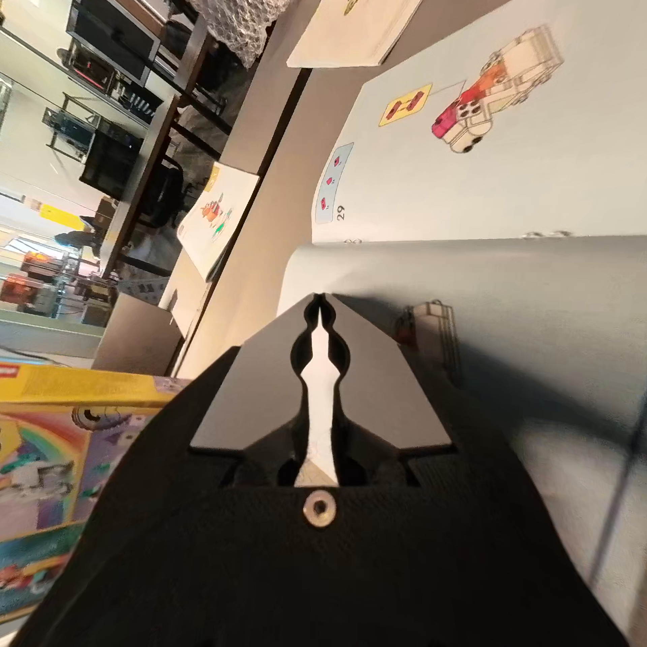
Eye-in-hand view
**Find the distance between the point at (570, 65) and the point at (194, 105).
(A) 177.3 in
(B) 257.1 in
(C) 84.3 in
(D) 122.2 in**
C

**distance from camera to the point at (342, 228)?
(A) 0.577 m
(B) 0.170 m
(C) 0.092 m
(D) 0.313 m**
B

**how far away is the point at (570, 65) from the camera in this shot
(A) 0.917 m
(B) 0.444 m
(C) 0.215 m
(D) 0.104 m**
D

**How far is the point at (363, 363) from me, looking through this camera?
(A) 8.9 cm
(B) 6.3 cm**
A

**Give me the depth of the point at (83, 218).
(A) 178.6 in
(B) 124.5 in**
A

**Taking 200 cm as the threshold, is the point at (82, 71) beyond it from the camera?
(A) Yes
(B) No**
A

